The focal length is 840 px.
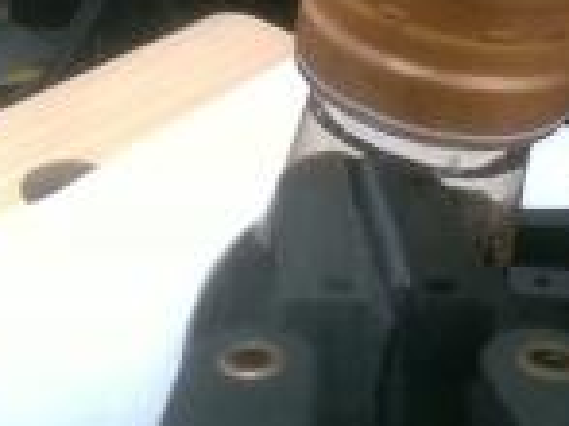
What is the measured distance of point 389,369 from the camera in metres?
0.081

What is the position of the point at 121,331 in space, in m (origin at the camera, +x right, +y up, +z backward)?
(-0.069, -0.050, -0.359)

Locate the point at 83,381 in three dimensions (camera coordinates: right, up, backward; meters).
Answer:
(-0.080, -0.067, -0.336)

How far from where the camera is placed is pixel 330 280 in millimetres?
82

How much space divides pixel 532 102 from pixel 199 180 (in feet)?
1.144

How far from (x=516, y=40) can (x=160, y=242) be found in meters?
0.316

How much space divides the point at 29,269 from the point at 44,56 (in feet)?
4.935

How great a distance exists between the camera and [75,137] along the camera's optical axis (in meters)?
0.493

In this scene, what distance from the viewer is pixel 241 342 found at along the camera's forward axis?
73 mm

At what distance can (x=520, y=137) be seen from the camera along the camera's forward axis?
0.310 feet

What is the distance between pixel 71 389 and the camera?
0.332 metres

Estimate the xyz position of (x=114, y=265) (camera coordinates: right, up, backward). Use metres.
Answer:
(-0.079, -0.024, -0.388)

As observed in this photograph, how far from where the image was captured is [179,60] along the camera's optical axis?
58.3 centimetres

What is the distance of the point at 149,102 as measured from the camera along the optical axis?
0.533 metres

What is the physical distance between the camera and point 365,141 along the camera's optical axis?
0.099 m

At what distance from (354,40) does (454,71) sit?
1.4 centimetres
